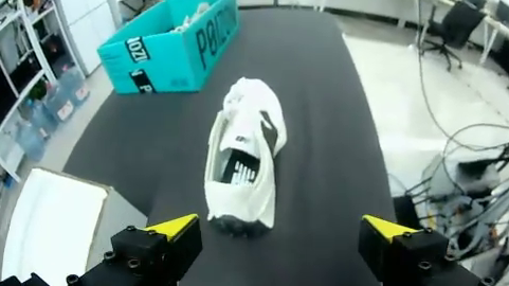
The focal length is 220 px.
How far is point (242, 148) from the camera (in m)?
0.294
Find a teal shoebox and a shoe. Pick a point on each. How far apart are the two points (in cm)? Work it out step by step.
Teal shoebox: pixel (146, 57), depth ≈ 41.9 cm
Shoe: pixel (247, 137), depth ≈ 30.5 cm
Gap in the image plane ≈ 31.4 cm
Depth gap = 41.9 - 30.5 = 11.4 cm
Distance = √(gap in the image plane² + depth gap²) = √(31.4² + 11.4²) = 33.4 cm
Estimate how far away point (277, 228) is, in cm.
29.4
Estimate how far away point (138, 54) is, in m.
0.411
